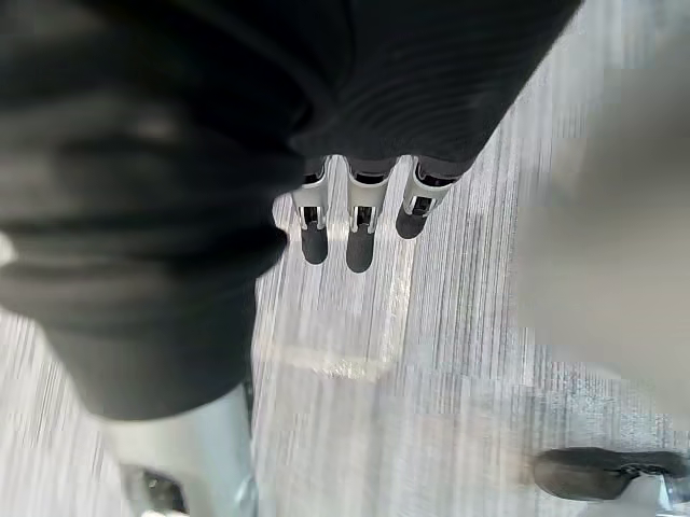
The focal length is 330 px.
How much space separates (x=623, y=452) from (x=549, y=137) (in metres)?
0.464

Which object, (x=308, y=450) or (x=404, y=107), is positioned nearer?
(x=404, y=107)

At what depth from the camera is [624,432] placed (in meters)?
0.435

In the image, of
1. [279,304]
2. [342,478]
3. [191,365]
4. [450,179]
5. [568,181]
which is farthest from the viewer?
[279,304]

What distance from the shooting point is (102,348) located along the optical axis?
52mm

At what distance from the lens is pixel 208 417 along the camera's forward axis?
0.193 ft

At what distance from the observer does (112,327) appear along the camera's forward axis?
0.168 ft

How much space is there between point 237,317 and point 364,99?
5.0cm

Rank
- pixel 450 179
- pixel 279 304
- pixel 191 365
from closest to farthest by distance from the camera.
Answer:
pixel 191 365 < pixel 450 179 < pixel 279 304

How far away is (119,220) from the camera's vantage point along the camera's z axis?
0.047 m

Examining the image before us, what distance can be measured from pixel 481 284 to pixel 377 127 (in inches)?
19.85

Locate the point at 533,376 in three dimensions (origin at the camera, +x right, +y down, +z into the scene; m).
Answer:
(0.292, 0.156, 0.482)

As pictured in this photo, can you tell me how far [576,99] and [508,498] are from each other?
23.91 inches

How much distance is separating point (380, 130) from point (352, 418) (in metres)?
0.584

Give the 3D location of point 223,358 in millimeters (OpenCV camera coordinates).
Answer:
(-21, 16, 61)

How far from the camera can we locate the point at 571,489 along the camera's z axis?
0.429 m

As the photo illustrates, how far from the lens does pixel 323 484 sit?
58.4cm

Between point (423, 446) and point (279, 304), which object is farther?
point (279, 304)

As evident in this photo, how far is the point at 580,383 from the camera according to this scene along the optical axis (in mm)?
461

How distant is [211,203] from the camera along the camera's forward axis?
53mm

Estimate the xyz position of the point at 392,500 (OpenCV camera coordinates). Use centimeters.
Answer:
(9.3, 37.5, 53.2)

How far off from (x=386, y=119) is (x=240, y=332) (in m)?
0.054

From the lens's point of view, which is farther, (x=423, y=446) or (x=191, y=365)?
(x=423, y=446)
